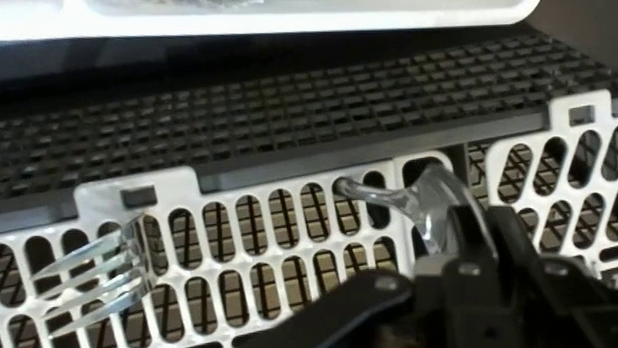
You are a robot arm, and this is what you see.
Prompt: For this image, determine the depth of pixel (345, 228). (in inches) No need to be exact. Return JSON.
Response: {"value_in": 9}

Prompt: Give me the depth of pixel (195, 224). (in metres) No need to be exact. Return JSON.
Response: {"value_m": 0.22}

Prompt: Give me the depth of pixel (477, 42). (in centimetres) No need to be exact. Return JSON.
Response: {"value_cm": 32}

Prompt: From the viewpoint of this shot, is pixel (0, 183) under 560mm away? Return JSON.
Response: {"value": true}

